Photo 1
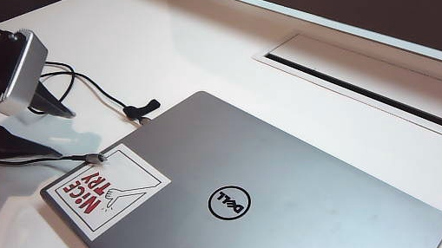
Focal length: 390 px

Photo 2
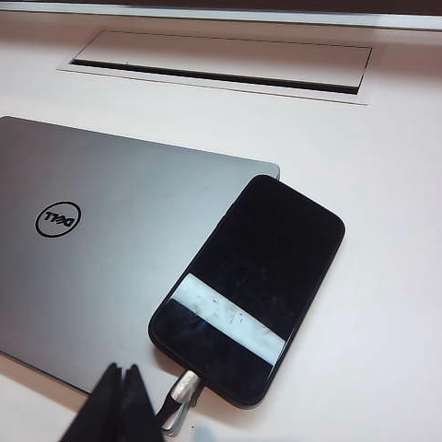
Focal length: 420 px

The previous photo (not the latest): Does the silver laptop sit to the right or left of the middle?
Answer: right
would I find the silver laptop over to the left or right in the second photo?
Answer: left
